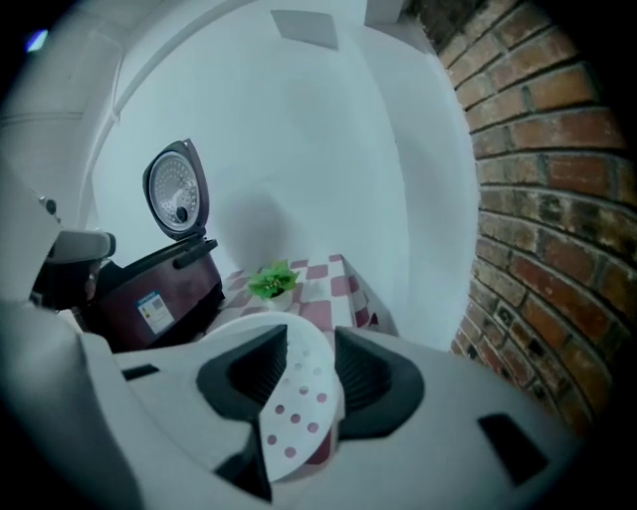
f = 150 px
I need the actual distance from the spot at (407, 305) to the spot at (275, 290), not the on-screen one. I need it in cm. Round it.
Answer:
I get 37 centimetres.
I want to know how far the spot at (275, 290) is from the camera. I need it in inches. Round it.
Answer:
It's 11 inches away.
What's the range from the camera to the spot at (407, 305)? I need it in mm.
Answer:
Roughly 382 millimetres from the viewpoint.
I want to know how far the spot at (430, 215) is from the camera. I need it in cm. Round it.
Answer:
I'd estimate 29 centimetres.
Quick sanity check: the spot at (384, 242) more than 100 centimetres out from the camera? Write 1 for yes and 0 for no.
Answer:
0
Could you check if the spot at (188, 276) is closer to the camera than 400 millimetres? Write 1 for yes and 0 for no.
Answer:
1
